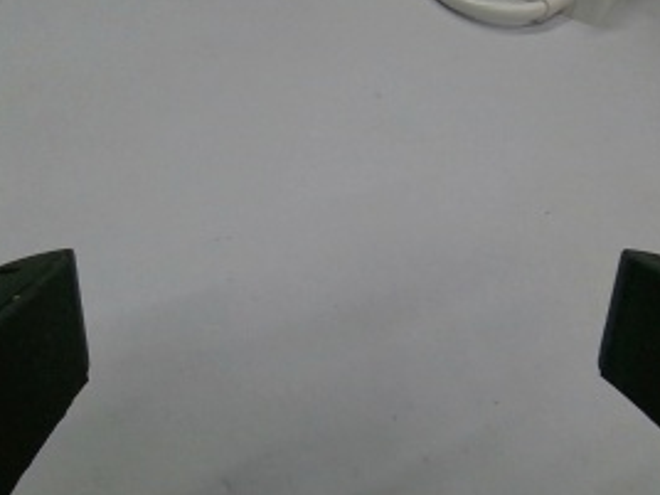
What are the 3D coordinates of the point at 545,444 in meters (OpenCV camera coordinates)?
(0.056, 0.052, 0.140)

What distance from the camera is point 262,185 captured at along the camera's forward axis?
18.4 centimetres

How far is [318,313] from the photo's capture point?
15.6 cm

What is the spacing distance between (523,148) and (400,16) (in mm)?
95

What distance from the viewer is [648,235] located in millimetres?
189

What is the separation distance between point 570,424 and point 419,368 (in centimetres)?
4.2

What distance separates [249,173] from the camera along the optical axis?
0.614ft

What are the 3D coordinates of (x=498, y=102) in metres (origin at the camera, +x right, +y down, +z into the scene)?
(0.069, -0.060, 0.224)

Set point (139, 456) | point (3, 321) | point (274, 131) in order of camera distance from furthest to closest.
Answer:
point (274, 131) → point (139, 456) → point (3, 321)

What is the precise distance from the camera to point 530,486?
13.3 centimetres

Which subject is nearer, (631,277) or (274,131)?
(631,277)

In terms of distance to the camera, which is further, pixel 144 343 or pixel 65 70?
pixel 65 70

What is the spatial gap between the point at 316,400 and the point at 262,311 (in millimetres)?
31

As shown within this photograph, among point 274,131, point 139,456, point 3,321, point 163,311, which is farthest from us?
point 274,131

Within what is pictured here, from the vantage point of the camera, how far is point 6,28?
223mm

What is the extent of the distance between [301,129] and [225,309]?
0.267 feet

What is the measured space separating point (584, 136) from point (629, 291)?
0.15m

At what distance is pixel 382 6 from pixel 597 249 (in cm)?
15.4

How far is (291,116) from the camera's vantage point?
0.21 metres

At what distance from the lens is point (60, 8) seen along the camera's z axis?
0.773ft

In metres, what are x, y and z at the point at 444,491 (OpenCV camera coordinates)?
(0.028, 0.060, 0.130)

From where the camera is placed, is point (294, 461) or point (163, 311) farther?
point (163, 311)

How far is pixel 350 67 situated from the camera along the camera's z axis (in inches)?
8.99
